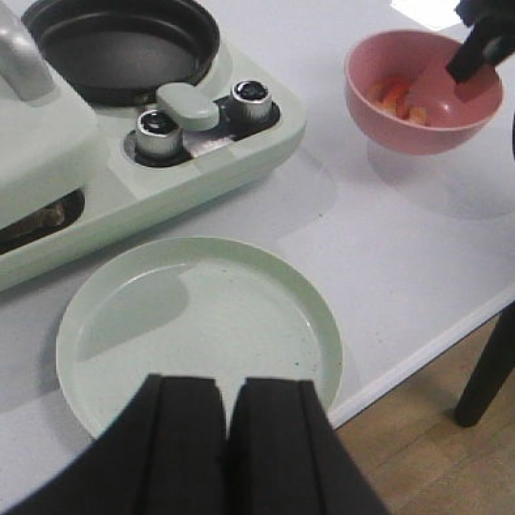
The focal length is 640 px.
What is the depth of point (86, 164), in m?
0.398
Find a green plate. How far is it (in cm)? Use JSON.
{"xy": [213, 307], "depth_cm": 45.5}
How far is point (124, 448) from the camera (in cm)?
8.9
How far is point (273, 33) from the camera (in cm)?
70.8
